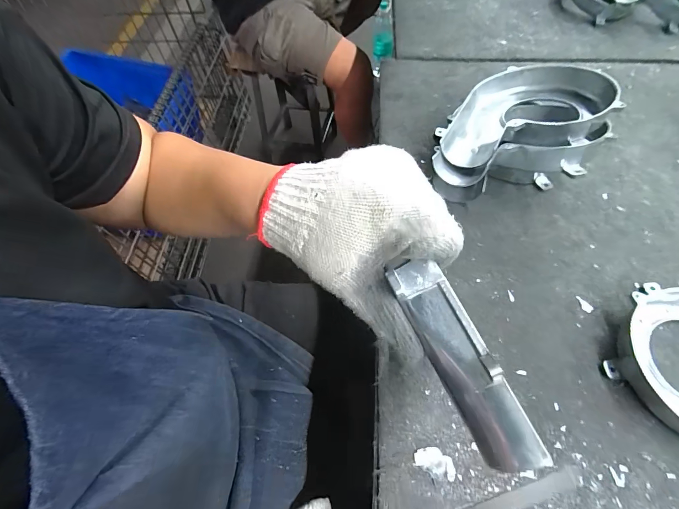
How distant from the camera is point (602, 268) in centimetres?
35.7

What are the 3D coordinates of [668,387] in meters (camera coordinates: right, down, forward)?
(0.292, 0.118, 0.291)

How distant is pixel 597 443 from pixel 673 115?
1.609 feet

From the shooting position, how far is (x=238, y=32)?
864mm

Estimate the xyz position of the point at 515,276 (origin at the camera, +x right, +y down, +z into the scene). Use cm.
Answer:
(19.3, 2.4, 35.8)

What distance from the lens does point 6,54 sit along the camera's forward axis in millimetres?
181

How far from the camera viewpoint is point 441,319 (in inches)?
7.52

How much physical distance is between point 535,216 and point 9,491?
50.6 cm

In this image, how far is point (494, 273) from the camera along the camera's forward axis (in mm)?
362

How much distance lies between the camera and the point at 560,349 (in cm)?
31.5

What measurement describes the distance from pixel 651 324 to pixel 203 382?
1.396ft

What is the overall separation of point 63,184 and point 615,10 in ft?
2.792

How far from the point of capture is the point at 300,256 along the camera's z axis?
0.214 meters

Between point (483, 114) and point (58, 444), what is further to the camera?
point (483, 114)

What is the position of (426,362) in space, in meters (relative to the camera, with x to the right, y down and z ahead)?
(0.084, 0.104, 0.315)

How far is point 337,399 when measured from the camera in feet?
1.546

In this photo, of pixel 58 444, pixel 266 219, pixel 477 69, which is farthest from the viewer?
pixel 477 69

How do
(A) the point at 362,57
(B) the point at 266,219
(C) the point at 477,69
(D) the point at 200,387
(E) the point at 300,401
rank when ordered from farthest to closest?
(A) the point at 362,57 → (C) the point at 477,69 → (E) the point at 300,401 → (D) the point at 200,387 → (B) the point at 266,219

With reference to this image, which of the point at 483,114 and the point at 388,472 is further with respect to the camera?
the point at 483,114

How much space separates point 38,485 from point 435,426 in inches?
10.42

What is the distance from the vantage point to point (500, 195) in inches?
16.36

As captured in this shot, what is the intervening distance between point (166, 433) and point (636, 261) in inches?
19.00

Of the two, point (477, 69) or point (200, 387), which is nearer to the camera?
point (200, 387)
